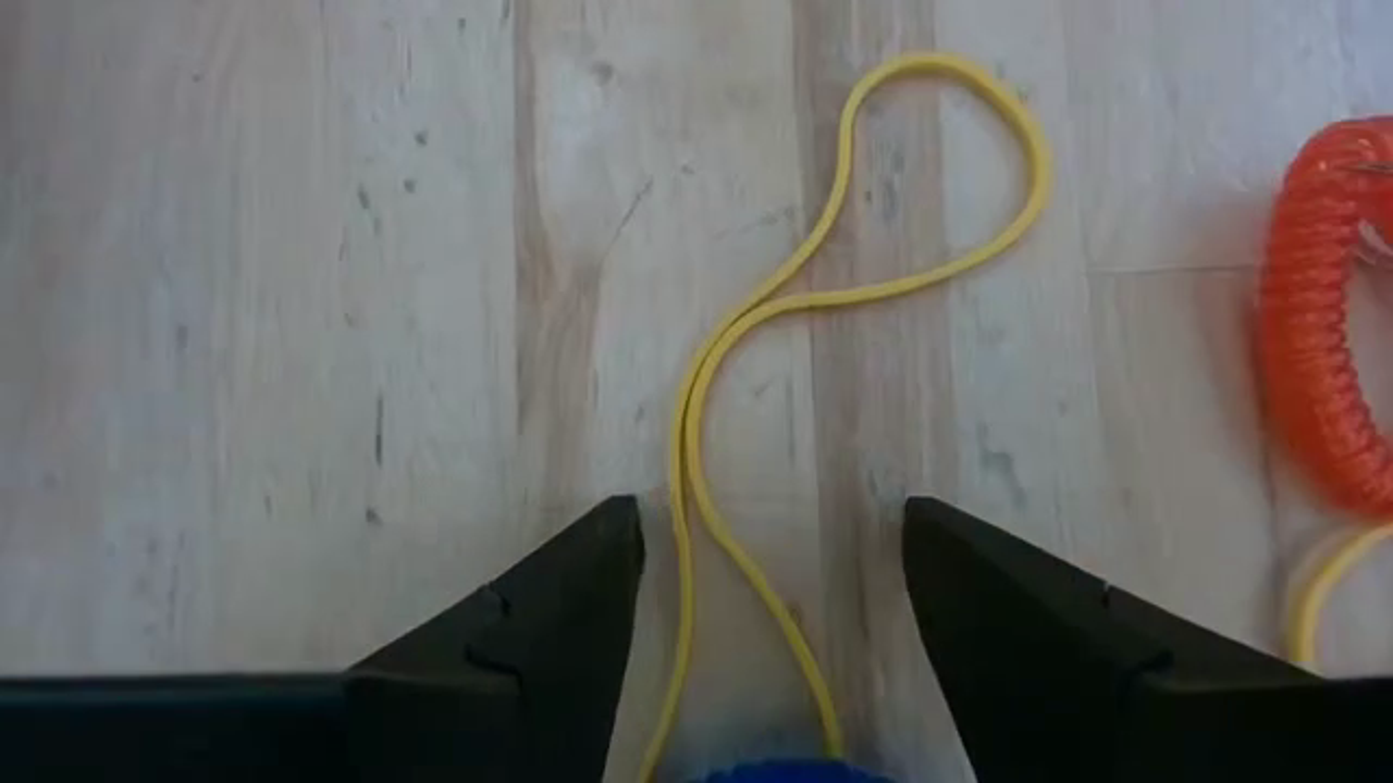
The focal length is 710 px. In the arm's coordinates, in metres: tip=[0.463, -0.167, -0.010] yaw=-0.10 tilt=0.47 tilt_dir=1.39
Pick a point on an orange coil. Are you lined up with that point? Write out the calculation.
Orange coil: at (1337, 188)
Where the gripper would land: (763, 519)
Error right in the image ≈ 0.089 m
Error up in the image ≈ 0.051 m
Image right, in the arm's axes = (cos(yaw), sin(yaw)) = (cos(-0.10), sin(-0.10)) = (0.995, -0.100)
Image up, in the arm's axes = (-sin(yaw), cos(yaw)) = (0.100, 0.995)
Move = error right × image right + error up × image up = 0.089 × (0.995, -0.100) + 0.051 × (0.100, 0.995) = (0.094, 0.042) m
Target = tip + move = (0.463, -0.167) + (0.094, 0.042) = (0.557, -0.125) m
Length of the move = √(0.094² + 0.042²) = 0.103 m
Lined up (within 0.02 m)? 0.103 ≥ 0.02, so no
